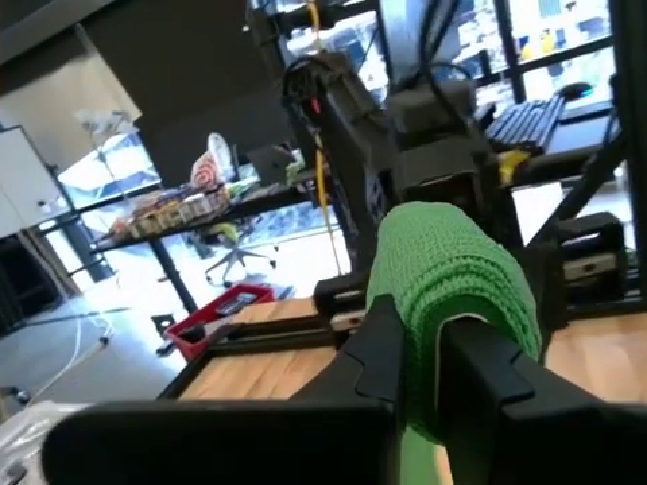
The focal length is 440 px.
Of pixel x=596, y=183 and pixel x=126, y=33, the shallower in depth is pixel x=596, y=183.
Of pixel x=219, y=321 and pixel x=167, y=57, the one with the larger depth is pixel x=167, y=57.
As far as I can tell, pixel x=324, y=303 is 1.0 ft from the camera.
The distance between the lens and pixel x=72, y=321 is 14.1 ft.
The distance from pixel x=167, y=57 to pixel x=126, y=33 is 1.3 ft.
Pixel x=596, y=183 and pixel x=414, y=310 are 1.6 ft apart.
The camera sees pixel x=414, y=310 at a depth of 0.3 ft.
